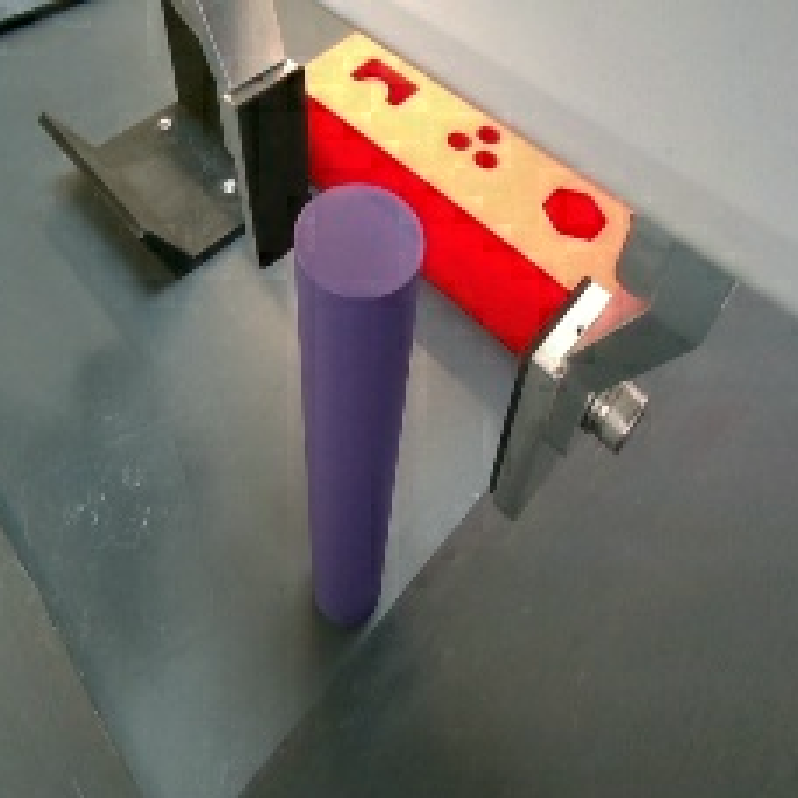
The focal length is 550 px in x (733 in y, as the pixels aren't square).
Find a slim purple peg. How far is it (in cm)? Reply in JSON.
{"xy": [358, 246], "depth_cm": 13.4}
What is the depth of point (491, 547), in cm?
23.1
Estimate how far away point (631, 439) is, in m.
0.230
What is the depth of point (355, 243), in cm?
13.5
